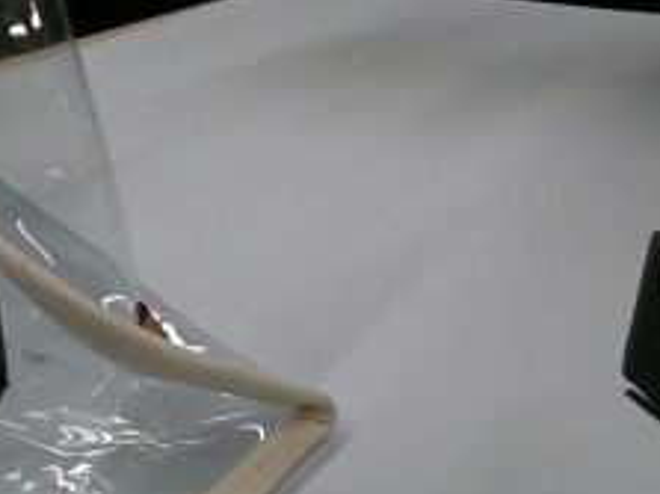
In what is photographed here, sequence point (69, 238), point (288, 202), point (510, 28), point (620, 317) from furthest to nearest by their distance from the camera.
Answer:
point (510, 28)
point (288, 202)
point (69, 238)
point (620, 317)

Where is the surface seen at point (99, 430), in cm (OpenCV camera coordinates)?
(-6.4, 5.0, 17.1)

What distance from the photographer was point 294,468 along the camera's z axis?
160 millimetres

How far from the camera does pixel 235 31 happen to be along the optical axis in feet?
1.688

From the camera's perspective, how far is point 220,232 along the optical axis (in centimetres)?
25.8

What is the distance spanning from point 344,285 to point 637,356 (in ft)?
0.467

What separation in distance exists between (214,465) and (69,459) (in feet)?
0.127

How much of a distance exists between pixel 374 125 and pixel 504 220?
110 millimetres

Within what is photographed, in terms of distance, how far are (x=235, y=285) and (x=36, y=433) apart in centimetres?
8.4

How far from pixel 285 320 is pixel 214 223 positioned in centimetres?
7.1

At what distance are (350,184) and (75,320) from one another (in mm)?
185

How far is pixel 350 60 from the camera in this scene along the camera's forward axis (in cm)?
44.9

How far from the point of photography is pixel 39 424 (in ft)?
0.561

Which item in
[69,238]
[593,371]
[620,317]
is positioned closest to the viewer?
[593,371]

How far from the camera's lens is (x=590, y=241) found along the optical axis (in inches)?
10.15

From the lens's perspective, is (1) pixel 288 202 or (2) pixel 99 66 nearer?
(1) pixel 288 202

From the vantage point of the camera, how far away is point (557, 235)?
26.0 centimetres

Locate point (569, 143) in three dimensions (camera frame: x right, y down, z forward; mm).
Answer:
(119, -52, 334)

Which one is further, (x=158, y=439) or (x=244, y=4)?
(x=244, y=4)

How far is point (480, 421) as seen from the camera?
17.8 cm

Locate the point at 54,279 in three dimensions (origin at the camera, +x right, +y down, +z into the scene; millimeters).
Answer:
(-54, 6, 122)

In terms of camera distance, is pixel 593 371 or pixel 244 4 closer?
pixel 593 371

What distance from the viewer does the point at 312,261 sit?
0.790 feet
